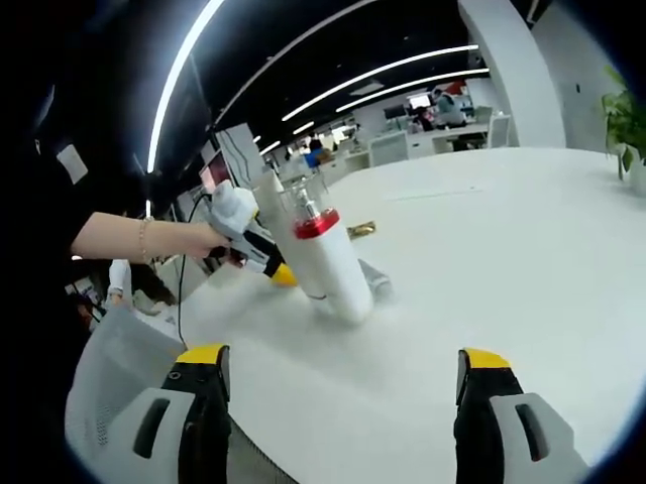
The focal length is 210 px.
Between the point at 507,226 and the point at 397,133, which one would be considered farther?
the point at 397,133

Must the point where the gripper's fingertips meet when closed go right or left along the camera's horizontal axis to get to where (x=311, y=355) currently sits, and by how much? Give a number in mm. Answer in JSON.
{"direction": "left", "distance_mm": 39}

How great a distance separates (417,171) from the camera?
736 mm

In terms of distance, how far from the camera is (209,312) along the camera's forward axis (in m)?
0.403

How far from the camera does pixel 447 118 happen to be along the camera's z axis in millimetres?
2562

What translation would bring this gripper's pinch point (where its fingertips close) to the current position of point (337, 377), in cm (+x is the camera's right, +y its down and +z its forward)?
(-1.0, 6.9, 5.6)

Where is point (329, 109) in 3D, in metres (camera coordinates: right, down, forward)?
(-0.174, -3.873, 4.897)

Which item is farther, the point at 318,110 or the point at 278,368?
the point at 318,110

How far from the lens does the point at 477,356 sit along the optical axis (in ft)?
0.248

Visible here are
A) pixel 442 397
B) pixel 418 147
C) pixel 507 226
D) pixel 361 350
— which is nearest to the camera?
pixel 442 397

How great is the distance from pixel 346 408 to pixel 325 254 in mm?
143

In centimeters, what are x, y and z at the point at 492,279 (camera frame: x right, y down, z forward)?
(18.5, 3.4, 20.2)

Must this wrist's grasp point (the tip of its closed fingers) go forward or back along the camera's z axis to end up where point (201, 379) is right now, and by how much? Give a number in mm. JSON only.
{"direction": "back", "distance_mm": 63}

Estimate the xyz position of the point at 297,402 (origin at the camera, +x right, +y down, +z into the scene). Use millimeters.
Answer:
(-38, 150, 169)

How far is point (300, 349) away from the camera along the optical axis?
0.233m

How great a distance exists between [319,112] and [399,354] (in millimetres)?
6147

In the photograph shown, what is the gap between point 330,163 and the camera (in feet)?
9.158

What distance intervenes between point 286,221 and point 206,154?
5.708m

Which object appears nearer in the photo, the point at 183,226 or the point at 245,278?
the point at 183,226

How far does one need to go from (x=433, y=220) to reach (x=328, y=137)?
18.775ft

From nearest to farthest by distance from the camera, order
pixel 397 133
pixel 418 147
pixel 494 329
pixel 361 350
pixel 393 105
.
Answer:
pixel 494 329 → pixel 361 350 → pixel 397 133 → pixel 418 147 → pixel 393 105

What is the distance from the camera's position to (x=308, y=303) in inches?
12.14

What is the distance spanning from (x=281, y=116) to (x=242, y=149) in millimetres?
1477

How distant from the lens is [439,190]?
498 mm

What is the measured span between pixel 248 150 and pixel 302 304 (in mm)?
5291

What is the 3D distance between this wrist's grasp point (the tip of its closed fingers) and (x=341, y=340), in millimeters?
107

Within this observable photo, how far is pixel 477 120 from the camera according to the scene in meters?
2.536
